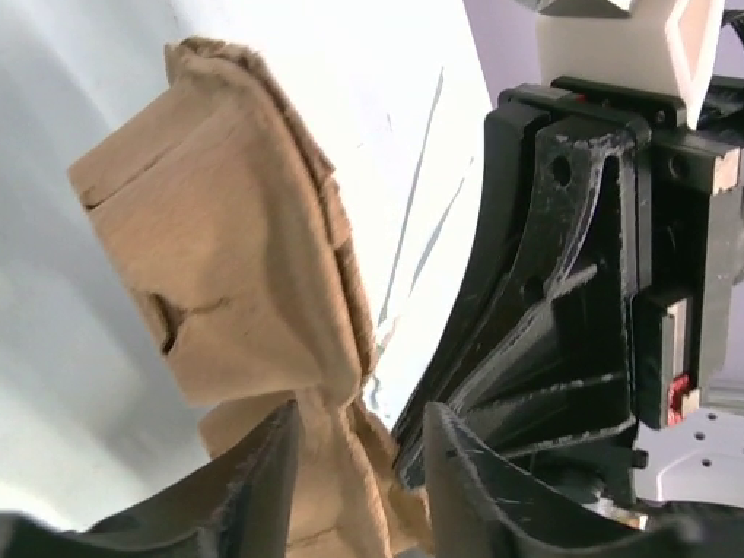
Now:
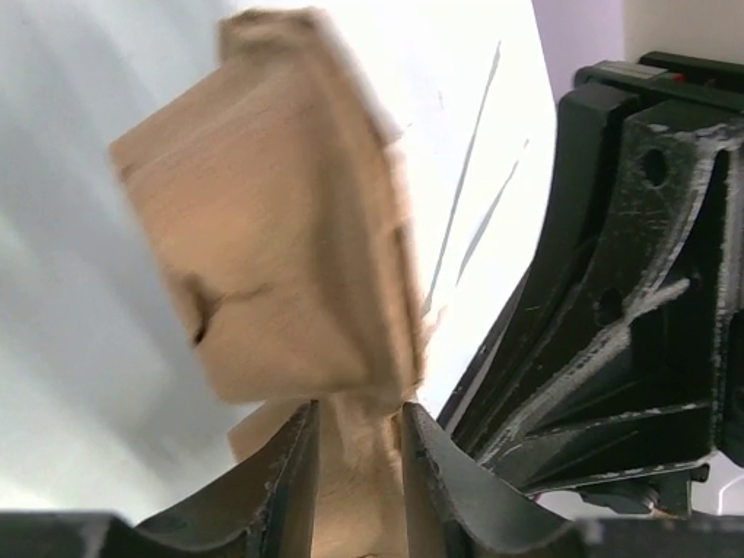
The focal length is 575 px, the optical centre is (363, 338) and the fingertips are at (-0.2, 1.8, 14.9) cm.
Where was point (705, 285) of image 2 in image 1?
[610, 270]
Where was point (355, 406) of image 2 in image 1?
[314, 398]
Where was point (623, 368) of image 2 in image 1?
[550, 346]
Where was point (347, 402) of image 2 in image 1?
[307, 395]
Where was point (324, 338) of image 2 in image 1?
[281, 341]
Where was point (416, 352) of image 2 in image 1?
[363, 350]
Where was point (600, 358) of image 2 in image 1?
[528, 336]
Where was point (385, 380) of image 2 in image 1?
[339, 374]
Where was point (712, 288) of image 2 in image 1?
[616, 272]
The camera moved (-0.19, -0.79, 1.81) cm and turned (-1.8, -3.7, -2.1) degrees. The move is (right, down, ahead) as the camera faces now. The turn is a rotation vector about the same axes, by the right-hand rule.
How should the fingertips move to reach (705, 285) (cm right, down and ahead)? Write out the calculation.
Match in image 1: (610, 270)
Lens distortion: small
Corrected for the turn = (610, 270) rotated by (1.8, 3.7, 2.1) degrees = (659, 259)
Disparity in x = 659 - 705 = -46 px
Pixels from centre = 659 - 363 = 296 px
Depth = (focal length * move right - pixels from centre * move ahead) / disparity = (575 * (-0.19) - 296 * 1.81) / (-46) = (-109.25 - 535.76) / (-46) = -645.01 / (-46) = 14.0 cm
Right of the camera = (x - centre x) * depth / focal length = (705 - 363) * 14.0 / 575 = 8.3 cm
Down from the camera = (y - centre y) * depth / focal length = (285 - 338) * 14.0 / 575 = -1.3 cm
Offset = (right, down, depth) - fingertips = (8.3, -1.3, 14.0) - (-0.2, 1.8, 14.9) = (8.5, -3.1, -0.9) cm
Between the fingers? no
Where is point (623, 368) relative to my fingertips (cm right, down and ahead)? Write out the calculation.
Match in image 1: (550, 346)
Lens distortion: small, but the shift is too small to rely on once the turn is undone
Estimated depth: about 15.5 cm
Right of the camera = (x - centre x) * depth / focal length = (623 - 363) * 15.5 / 575 = 7.0 cm
Down from the camera = (y - centre y) * depth / focal length = (368 - 338) * 15.5 / 575 = 0.8 cm
Offset = (right, down, depth) - fingertips = (7.0, 0.8, 15.5) - (-0.2, 1.8, 14.9) = (7.2, -1.0, 0.6) cm
Between the fingers? no
